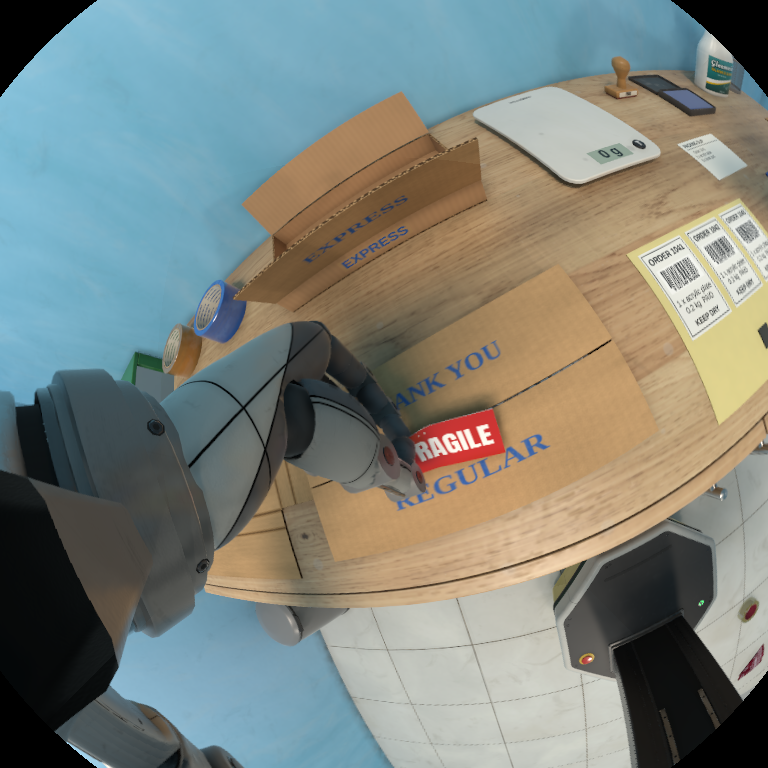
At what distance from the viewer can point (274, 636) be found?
75.8 centimetres

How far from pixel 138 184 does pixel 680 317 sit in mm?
660

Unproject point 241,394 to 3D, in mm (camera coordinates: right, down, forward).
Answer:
(-36, 3, 67)

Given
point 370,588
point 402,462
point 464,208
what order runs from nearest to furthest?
point 402,462 → point 370,588 → point 464,208

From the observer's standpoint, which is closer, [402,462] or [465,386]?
[402,462]

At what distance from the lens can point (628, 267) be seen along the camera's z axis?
176 millimetres

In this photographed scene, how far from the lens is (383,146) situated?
28.9 cm

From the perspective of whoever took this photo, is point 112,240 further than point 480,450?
Yes

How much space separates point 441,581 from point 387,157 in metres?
0.482

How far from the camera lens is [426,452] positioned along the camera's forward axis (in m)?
0.187

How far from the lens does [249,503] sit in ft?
0.199

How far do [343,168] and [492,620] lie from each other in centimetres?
134.7

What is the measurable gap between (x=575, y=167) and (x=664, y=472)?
0.978ft

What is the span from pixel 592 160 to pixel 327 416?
0.358 meters

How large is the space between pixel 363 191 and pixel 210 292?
0.300 meters

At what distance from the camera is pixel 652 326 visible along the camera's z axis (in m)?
0.161

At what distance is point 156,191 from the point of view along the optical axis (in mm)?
266

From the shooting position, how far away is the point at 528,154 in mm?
239

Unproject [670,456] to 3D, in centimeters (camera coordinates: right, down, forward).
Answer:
(22.0, 5.6, 13.9)

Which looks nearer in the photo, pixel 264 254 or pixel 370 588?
pixel 370 588

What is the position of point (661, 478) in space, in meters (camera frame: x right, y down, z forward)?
(0.212, 0.072, 0.139)

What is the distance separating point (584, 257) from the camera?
19.8cm

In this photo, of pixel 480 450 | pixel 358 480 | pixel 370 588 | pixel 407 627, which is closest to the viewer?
pixel 358 480
